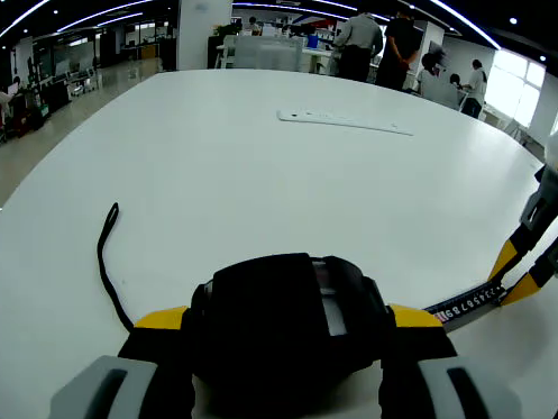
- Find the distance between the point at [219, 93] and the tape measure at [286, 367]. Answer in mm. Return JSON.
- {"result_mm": 574}
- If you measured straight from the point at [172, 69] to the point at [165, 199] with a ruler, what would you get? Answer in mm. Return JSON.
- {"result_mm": 5686}
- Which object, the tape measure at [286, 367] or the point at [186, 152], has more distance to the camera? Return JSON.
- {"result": "point at [186, 152]"}
